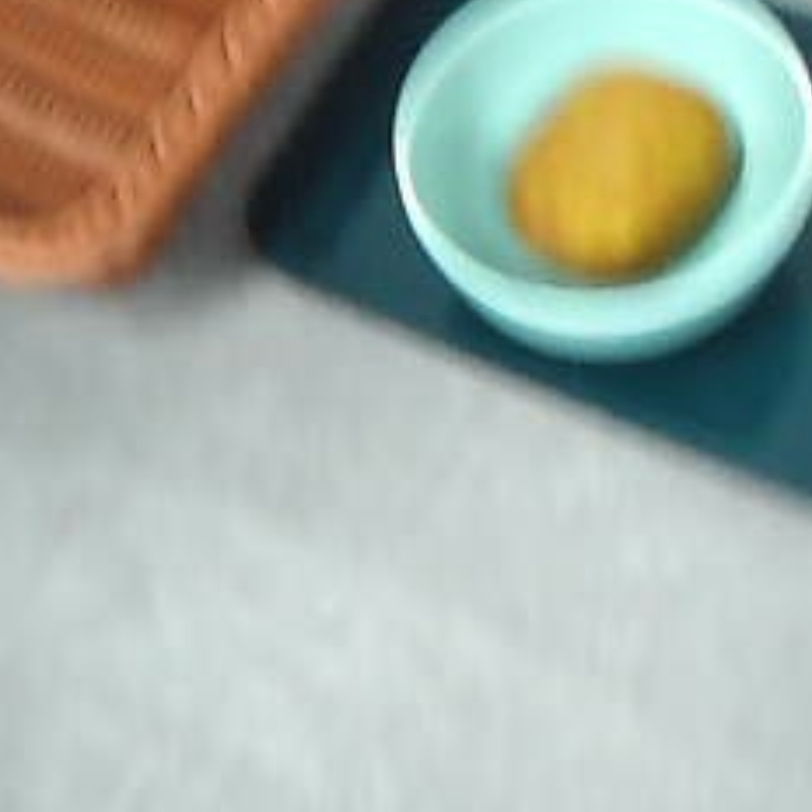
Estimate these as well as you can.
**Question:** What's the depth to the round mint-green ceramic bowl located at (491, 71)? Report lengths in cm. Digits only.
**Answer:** 47

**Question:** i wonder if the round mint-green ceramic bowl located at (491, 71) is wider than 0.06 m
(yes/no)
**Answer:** yes

